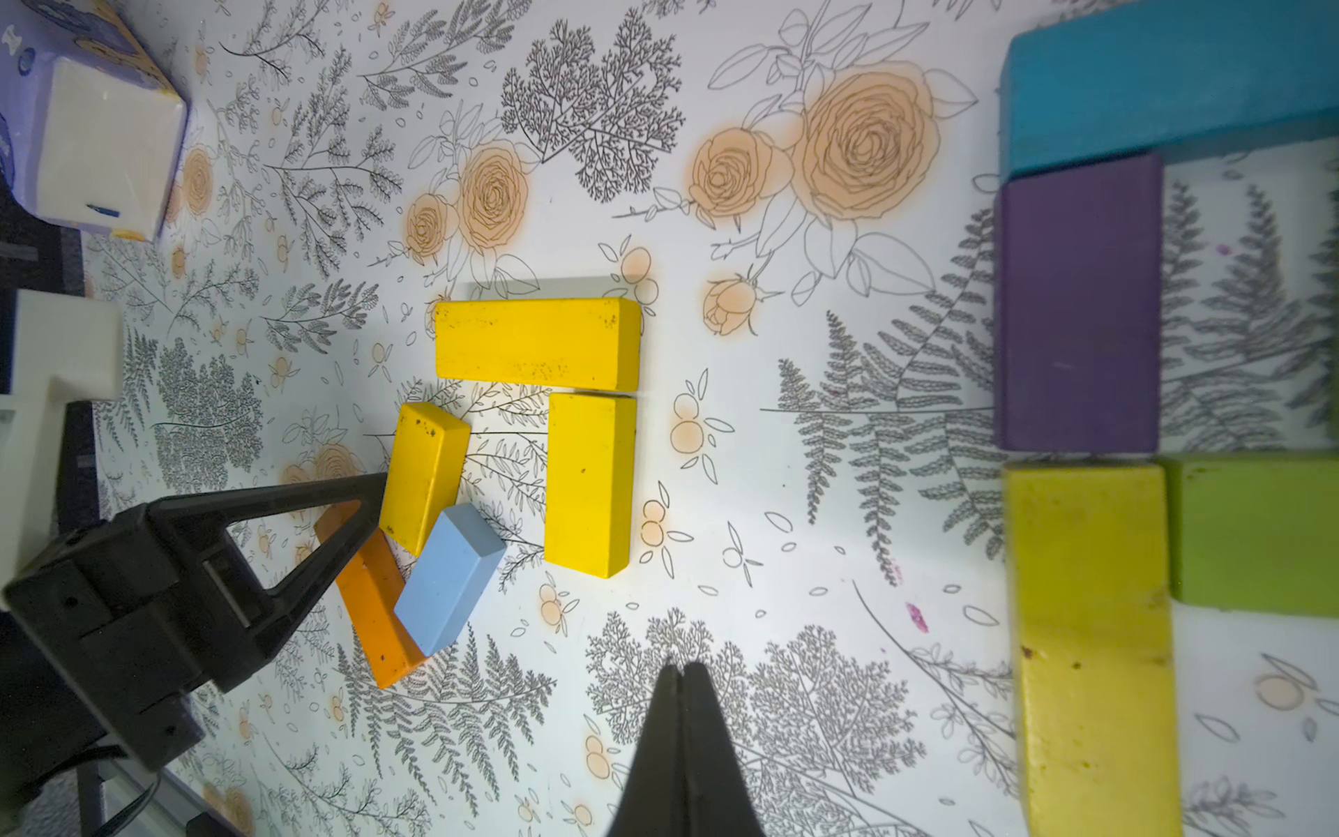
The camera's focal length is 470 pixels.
will need to grip the light blue block at (449, 579), how wide is it
Answer:
0.032 m.
Tell me the distance from the viewpoint to the orange block at (369, 602).
Answer:
0.227 m.
Can u tell how long the light blue block at (449, 579) is
Answer:
0.062 m.
Camera distance of the light blue block at (449, 579)?
Answer:
0.201 m.
Tell me how far it is between the light blue block at (449, 579) and the orange block at (369, 602).
Answer:
0.061 m.
